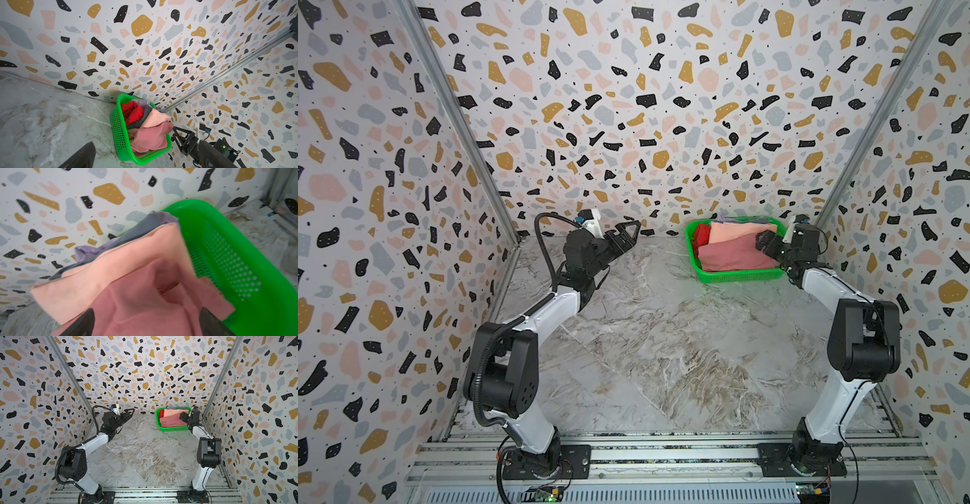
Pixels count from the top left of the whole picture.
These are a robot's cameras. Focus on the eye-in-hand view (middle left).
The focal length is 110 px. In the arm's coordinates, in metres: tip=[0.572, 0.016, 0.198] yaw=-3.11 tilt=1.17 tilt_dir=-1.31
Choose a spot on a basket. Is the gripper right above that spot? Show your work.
Basket: pixel (241, 253)
Spot straight below the gripper: (168, 321)
Error right in the picture ≈ 0.105 m
Error up in the picture ≈ 0.069 m
Picture right, in the arm's axes = (cos(yaw), sin(yaw)) = (cos(-3.11), sin(-3.11)) = (-1.000, -0.032)
Picture up, in the arm's axes = (-sin(yaw), cos(yaw)) = (0.032, -1.000)
Move = error right × picture right + error up × picture up = 0.105 × (-1.000, -0.032) + 0.069 × (0.032, -1.000) = (-0.103, -0.072) m
Target = tip + move = (0.572, 0.016) + (-0.103, -0.072) = (0.469, -0.056) m
Length of the move = √((-0.103)² + (-0.072)²) = 0.126 m
Lined up (within 0.02 m)? 0.126 ≥ 0.02, so no
